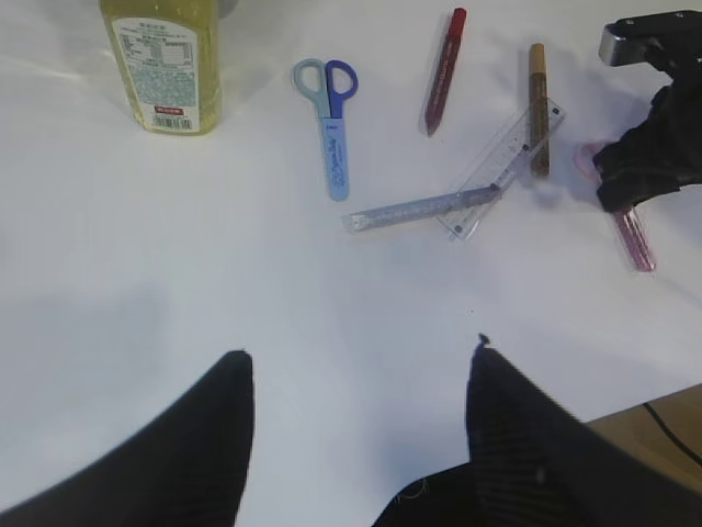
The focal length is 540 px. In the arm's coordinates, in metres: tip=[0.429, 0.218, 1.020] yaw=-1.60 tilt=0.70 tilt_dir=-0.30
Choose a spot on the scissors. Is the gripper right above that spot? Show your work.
Scissors: at (327, 99)
Going straight down, the gripper lands at: (269, 403)
Error right in the image ~ 0.033 m
Error up in the image ~ 0.236 m
Image right, in the arm's axes = (cos(yaw), sin(yaw)) = (cos(-1.60), sin(-1.60)) = (-0.029, -1.000)
Image up, in the arm's axes = (-sin(yaw), cos(yaw)) = (1.000, -0.029)
Move = error right * image right + error up * image up = 0.033 * (-0.029, -1.000) + 0.236 * (1.000, -0.029) = (0.235, -0.040) m
New position = tip + move = (0.429, 0.218) + (0.235, -0.040) = (0.664, 0.178) m
Distance to move = sqrt(0.235**2 + (-0.040)**2) = 0.238 m
Lined up (within 0.02 m)? 0.238 >= 0.02, so no
